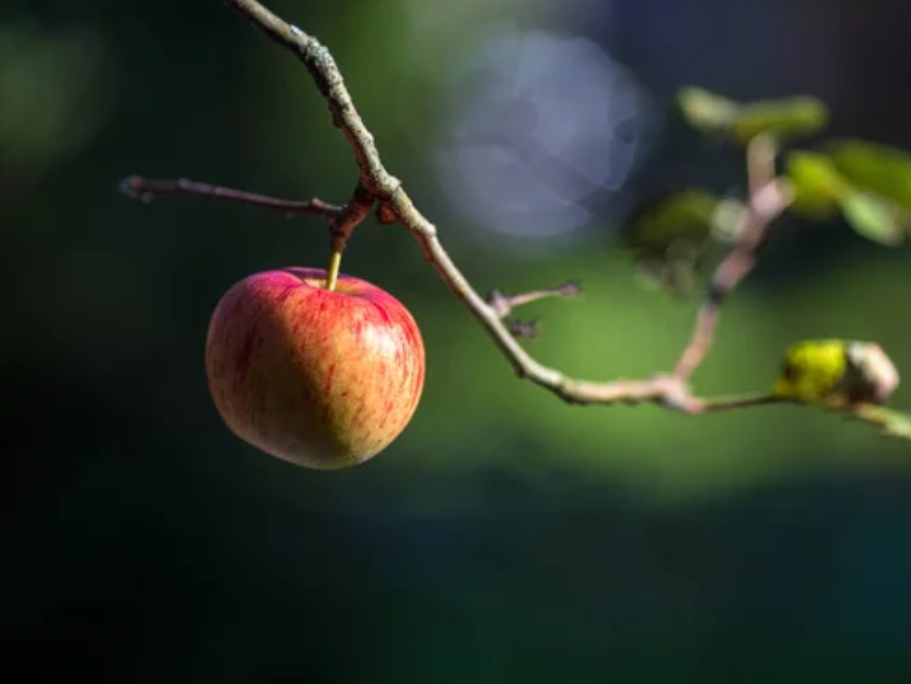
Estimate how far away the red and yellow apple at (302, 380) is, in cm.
128.9
